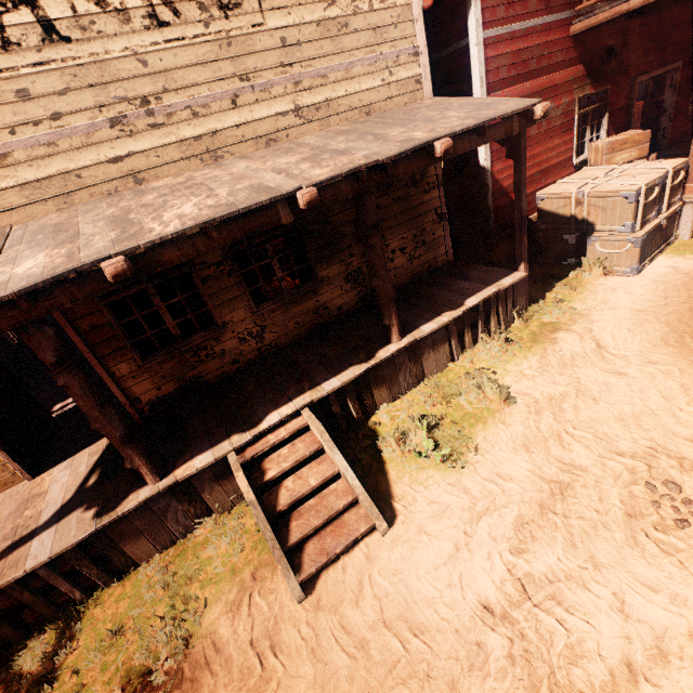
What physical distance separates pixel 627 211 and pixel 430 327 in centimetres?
483

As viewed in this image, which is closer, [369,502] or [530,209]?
[369,502]

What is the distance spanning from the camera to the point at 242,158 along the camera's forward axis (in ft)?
17.1

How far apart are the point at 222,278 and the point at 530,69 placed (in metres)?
8.15

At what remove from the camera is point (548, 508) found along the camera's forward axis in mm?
3873

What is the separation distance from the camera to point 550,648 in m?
2.92

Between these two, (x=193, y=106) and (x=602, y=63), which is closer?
(x=193, y=106)

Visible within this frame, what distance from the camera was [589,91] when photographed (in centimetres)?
884

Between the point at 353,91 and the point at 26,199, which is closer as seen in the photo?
the point at 26,199

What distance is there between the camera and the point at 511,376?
5.81 metres

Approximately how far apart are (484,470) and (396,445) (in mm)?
1231

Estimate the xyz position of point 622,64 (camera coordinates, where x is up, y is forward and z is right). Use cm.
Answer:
(743, 913, 726)

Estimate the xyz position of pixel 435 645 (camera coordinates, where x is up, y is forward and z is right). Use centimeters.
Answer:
(-271, 314, 81)

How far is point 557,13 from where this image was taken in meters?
7.58

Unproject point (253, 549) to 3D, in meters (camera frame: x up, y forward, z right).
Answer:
(-2.60, 4.43, -1.18)

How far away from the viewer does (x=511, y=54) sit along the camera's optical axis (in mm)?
7344

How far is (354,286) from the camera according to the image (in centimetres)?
711

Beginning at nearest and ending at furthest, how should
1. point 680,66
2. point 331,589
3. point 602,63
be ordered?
point 331,589
point 602,63
point 680,66

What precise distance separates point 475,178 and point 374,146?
489 cm

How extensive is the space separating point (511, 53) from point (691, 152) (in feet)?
14.3

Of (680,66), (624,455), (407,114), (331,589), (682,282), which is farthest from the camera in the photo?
(680,66)

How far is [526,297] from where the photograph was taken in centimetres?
704

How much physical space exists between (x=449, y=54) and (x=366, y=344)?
6.66m
